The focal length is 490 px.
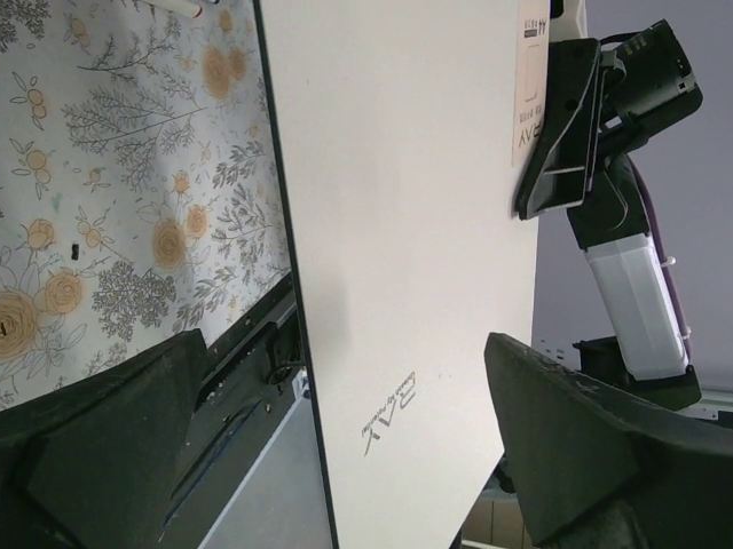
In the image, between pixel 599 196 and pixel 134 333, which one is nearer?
pixel 134 333

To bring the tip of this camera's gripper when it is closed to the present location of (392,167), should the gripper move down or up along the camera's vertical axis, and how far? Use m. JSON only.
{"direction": "up", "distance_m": 0.055}

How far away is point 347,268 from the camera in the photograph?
148 mm

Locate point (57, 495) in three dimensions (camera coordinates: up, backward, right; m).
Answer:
(-0.034, -0.072, -0.047)

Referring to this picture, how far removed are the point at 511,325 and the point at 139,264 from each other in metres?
0.28

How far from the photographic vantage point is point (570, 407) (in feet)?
0.30

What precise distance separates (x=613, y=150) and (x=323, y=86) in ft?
1.17

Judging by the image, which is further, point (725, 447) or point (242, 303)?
point (242, 303)

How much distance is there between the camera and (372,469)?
0.19 metres

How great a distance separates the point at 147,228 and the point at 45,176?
3.57 inches

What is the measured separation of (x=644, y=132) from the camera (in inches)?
15.55

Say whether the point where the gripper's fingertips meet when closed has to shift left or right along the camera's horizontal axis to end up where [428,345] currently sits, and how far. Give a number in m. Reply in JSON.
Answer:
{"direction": "right", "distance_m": 0.034}

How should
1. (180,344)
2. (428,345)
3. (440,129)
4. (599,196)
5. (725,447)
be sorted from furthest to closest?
(599,196), (428,345), (440,129), (180,344), (725,447)

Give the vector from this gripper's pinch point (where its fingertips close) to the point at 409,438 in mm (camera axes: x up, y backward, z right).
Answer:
(-51, -65, 26)

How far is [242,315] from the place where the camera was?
1.689 ft

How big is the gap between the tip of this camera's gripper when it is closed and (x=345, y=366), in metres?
0.01

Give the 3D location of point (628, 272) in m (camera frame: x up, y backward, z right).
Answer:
(0.001, -0.457, 0.240)

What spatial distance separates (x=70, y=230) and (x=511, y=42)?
0.28 m

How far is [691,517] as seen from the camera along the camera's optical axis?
0.06 m

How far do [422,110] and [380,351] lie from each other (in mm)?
86

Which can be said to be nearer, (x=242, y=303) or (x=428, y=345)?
(x=428, y=345)

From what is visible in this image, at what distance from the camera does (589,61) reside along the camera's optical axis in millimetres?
299

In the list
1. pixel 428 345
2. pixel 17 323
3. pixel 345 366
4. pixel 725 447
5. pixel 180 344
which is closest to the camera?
pixel 725 447

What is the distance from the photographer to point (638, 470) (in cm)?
7.0

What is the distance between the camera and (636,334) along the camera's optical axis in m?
0.50

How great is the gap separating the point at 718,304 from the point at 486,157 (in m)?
0.76

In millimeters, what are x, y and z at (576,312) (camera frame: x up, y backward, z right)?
(-67, -862, 364)
